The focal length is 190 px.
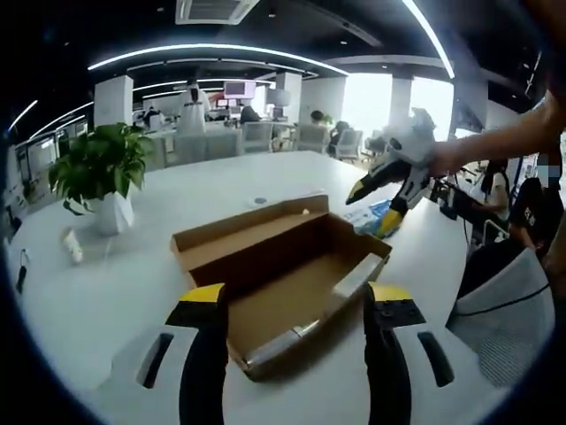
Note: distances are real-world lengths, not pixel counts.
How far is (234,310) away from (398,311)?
0.846 feet

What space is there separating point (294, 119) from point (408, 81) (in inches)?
161.28

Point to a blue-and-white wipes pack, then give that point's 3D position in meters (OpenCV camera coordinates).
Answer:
(376, 218), at (0.208, 0.030, 0.420)

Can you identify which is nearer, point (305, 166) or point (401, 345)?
point (401, 345)

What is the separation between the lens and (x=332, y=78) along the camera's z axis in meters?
4.989

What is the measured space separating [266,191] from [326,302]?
0.455 metres

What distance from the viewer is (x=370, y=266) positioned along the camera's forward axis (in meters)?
0.276

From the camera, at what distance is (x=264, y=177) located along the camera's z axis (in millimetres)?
782

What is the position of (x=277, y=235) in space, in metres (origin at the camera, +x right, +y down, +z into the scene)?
(-0.021, 0.047, 0.303)

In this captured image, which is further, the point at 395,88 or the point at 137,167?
the point at 395,88

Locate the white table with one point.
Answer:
(115, 291)

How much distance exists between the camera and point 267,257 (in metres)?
0.304

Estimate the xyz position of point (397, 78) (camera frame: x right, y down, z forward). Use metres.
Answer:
(2.859, -3.399, 3.528)

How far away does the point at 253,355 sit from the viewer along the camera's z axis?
0.172 m

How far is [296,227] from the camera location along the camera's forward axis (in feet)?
1.080

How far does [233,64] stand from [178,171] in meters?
5.653

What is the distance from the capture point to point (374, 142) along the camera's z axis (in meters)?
3.975

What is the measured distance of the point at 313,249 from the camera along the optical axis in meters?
0.382

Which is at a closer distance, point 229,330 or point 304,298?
point 229,330
